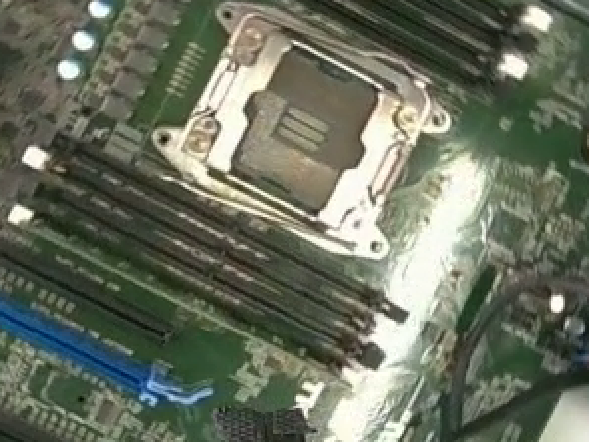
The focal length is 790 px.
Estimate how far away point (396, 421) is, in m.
0.314
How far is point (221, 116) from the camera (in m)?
0.308
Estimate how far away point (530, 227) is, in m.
0.318
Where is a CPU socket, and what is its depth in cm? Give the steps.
Position in the image: (307, 122)
Edges: (210, 81), (400, 177)
Span in the image = √((400 − 210)² + (177 − 81)²) = 213 px
Physical span ≈ 8.5 cm
Distance = focal length × physical span / span in the image = 790 × 8.5 / 213 = 31.5 cm
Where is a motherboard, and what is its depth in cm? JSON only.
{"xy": [221, 138], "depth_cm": 30.6}
